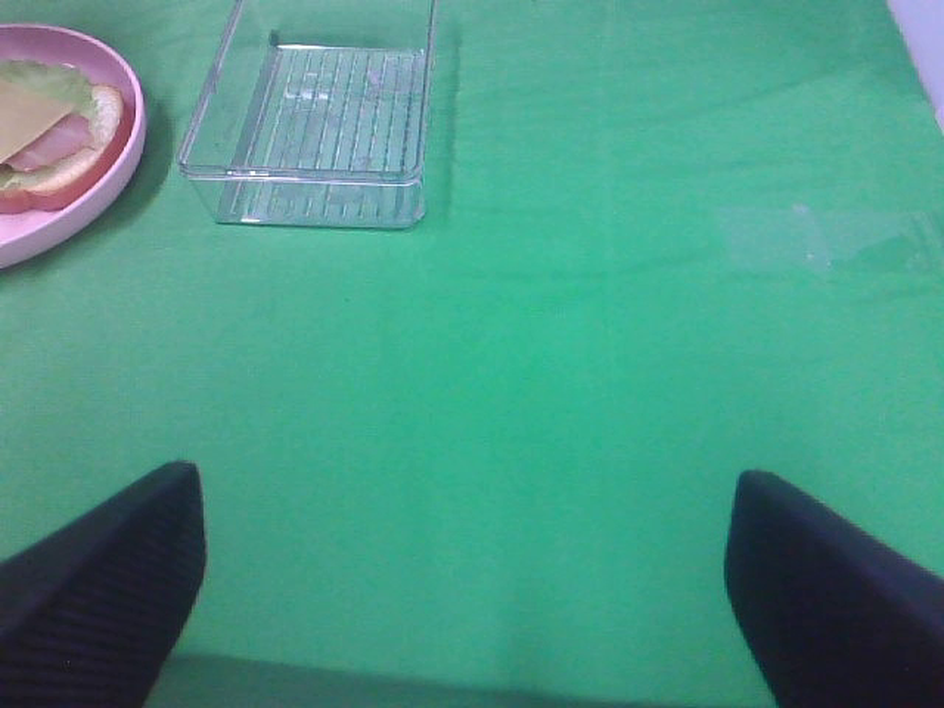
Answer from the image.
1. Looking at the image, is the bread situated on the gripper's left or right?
I'd say left.
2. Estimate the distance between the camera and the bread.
Maybe 41.8 centimetres.
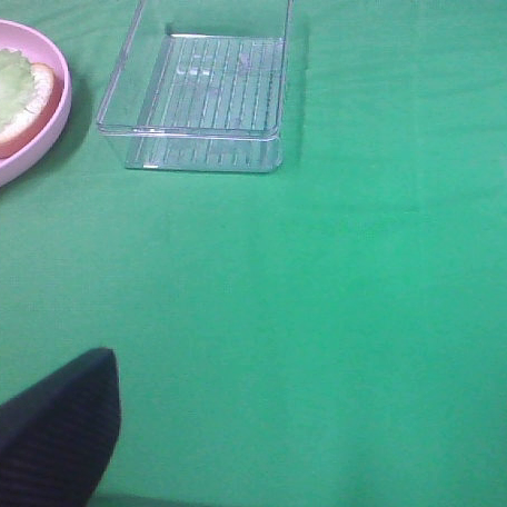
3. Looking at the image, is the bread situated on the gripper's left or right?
I'd say left.
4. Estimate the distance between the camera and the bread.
Maybe 42.5 centimetres.
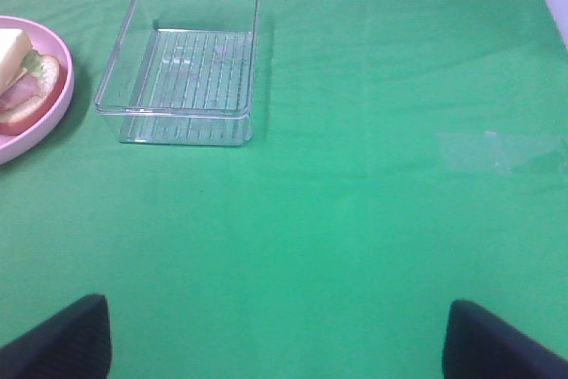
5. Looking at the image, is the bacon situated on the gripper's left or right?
I'd say left.
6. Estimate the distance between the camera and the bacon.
Maybe 43.4 centimetres.
